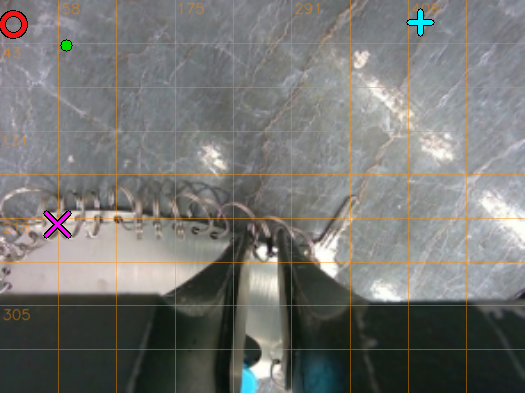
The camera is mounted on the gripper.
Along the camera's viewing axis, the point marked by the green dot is 13.0cm out.
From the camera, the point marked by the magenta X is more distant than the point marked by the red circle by 2.8cm.
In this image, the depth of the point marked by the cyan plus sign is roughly 12.5cm.
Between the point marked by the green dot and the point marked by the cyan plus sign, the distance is 14.2cm.
